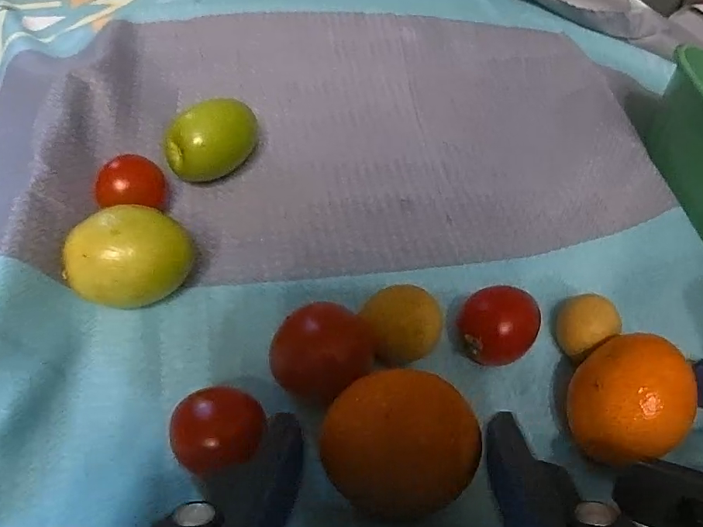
From the camera's view, is it untrue that the green fruit at [126, 256] is not to the left of the orange at [401, 439]? Answer: yes
To move the view from the green fruit at [126, 256] over to the small red tomato at [501, 319], should the camera pan right or left? Answer: right
Which side of centre would the small red tomato at [501, 319] appear on in a copy of this photo wrongly mirrored left-to-right once, right or left? Answer: left
Scrolling through this picture from its lower end, which of the small red tomato at [501, 319] or the orange at [401, 439] do you come across first? Answer: the orange
